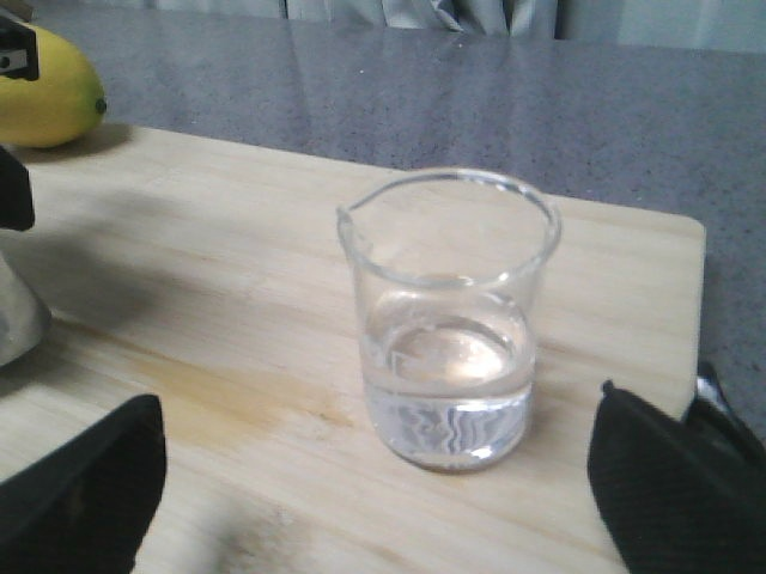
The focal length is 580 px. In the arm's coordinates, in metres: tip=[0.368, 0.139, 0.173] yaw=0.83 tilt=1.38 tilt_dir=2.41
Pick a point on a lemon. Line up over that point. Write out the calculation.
Lemon: pixel (46, 113)
Spot straight below the gripper: (399, 527)
Gap right in the image ≈ -0.169 m
Gap up in the image ≈ 0.216 m
Image right, in the arm's axes = (cos(yaw), sin(yaw)) = (cos(0.83), sin(0.83)) = (0.675, 0.738)
Image up, in the arm's axes = (-sin(yaw), cos(yaw)) = (-0.738, 0.675)
Move = gap right × image right + gap up × image up = -0.169 × (0.675, 0.738) + 0.216 × (-0.738, 0.675) = (-0.273, 0.021) m
New position = tip + move = (0.368, 0.139) + (-0.273, 0.021) = (0.095, 0.160) m
Distance to move = √((-0.273)² + 0.021²) = 0.274 m
Lined up before the move (within 0.02 m)? 0.274 ≥ 0.02, so no
